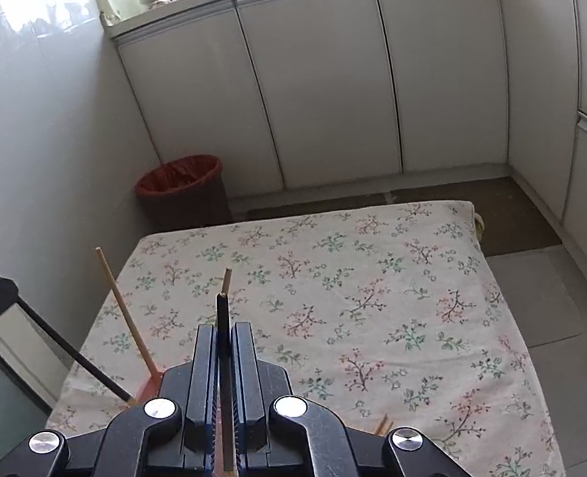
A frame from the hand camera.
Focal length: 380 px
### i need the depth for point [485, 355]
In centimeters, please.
38.0 centimeters, roughly.

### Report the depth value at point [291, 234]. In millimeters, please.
Roughly 633 millimeters from the viewpoint.

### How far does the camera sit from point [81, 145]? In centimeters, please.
Close to 78.8 centimeters.

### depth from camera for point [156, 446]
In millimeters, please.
Close to 67 millimeters.

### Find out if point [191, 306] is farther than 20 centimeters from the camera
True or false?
True

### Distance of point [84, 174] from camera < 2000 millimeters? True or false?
True

